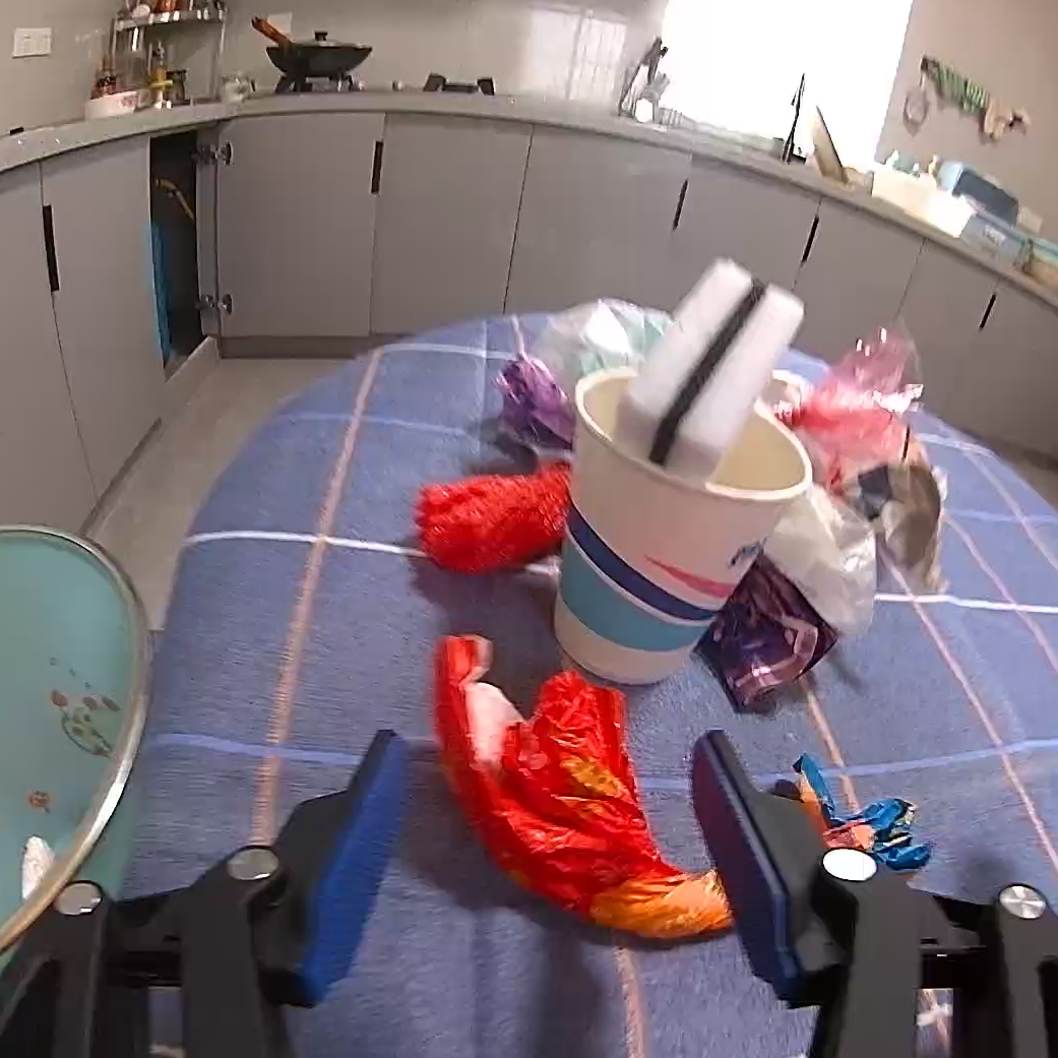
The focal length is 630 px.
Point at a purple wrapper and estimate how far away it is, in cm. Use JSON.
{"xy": [769, 632], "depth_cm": 20.7}
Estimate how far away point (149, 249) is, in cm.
96.5
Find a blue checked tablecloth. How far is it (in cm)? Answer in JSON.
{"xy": [364, 490], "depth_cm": 24.6}
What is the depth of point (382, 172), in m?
1.303
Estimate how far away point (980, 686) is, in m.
0.232
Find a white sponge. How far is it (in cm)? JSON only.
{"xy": [713, 359], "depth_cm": 13.3}
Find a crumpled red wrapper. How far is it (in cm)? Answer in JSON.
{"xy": [556, 784], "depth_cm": 13.0}
